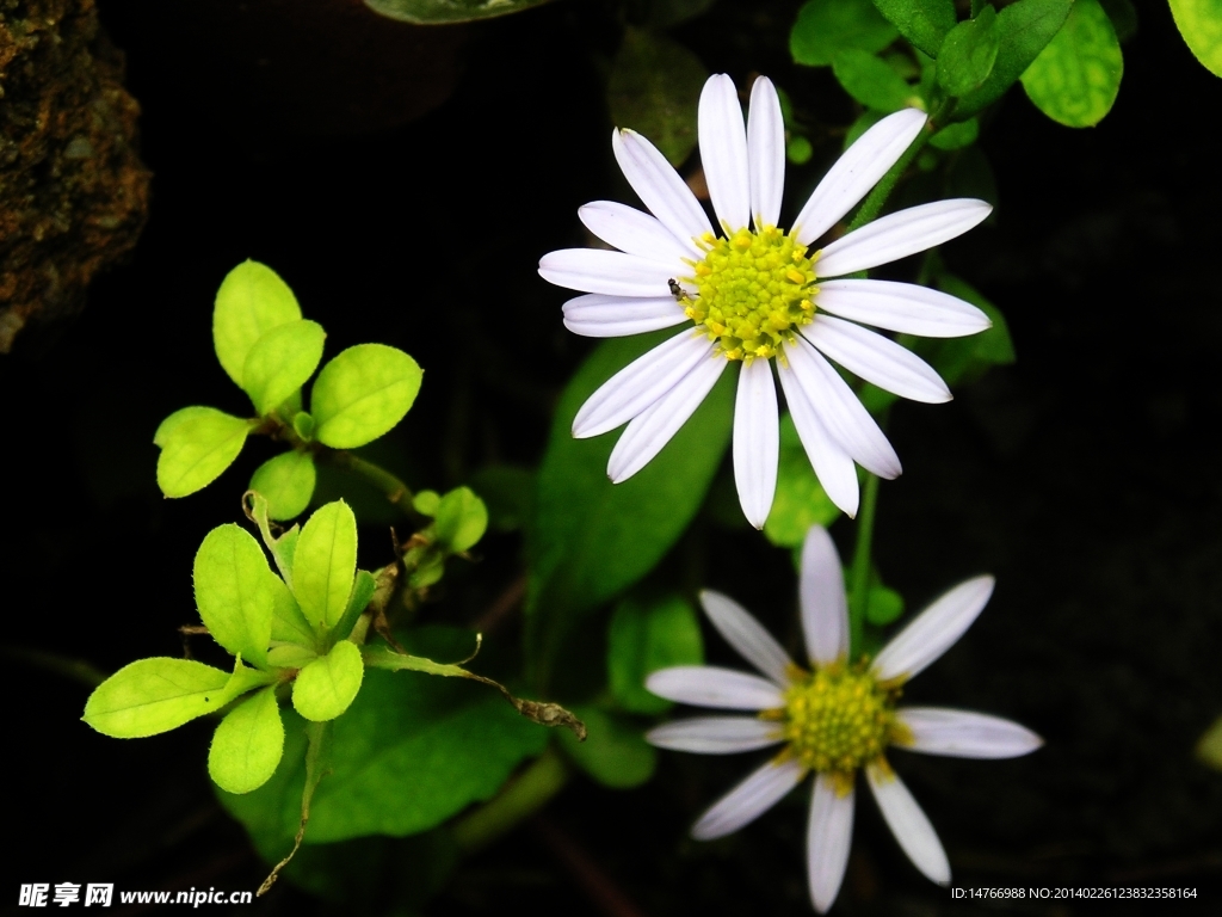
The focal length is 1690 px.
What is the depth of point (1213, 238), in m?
0.133
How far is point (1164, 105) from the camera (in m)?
0.128
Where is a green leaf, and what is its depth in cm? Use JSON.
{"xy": [397, 755], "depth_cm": 12.0}
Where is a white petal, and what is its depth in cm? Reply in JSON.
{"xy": [901, 235], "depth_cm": 10.0}
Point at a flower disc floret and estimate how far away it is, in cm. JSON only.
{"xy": [752, 291], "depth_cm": 10.6}
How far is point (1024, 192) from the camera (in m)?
0.135
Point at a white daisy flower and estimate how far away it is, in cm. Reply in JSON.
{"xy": [759, 297], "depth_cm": 10.6}
